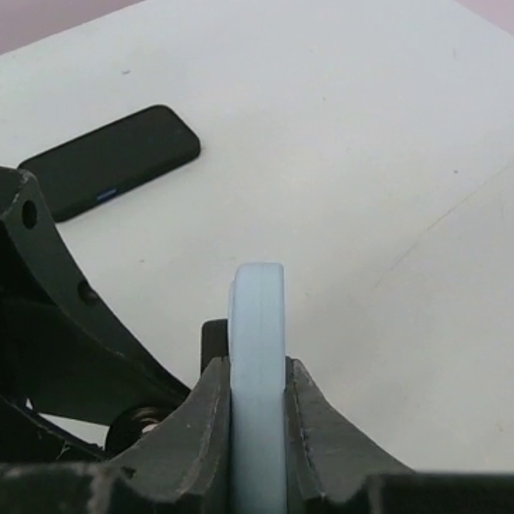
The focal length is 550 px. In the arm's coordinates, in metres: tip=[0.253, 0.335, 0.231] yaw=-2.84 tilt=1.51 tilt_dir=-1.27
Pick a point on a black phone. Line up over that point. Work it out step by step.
Black phone: pixel (106, 163)
Going straight down, the gripper lands at: (257, 371)
Error right in the picture ≈ -0.134 m
Error up in the picture ≈ 0.313 m
Picture right, in the arm's axes = (cos(yaw), sin(yaw)) = (cos(-2.84), sin(-2.84)) = (-0.955, -0.297)
Picture up, in the arm's axes = (-sin(yaw), cos(yaw)) = (0.297, -0.955)
Move = error right × picture right + error up × picture up = -0.134 × (-0.955, -0.297) + 0.313 × (0.297, -0.955) = (0.221, -0.259) m
Target = tip + move = (0.253, 0.335) + (0.221, -0.259) = (0.474, 0.076) m
Distance to move = √(0.221² + (-0.259)²) = 0.340 m
Lined up before the move (within 0.02 m)? 0.340 ≥ 0.02, so no
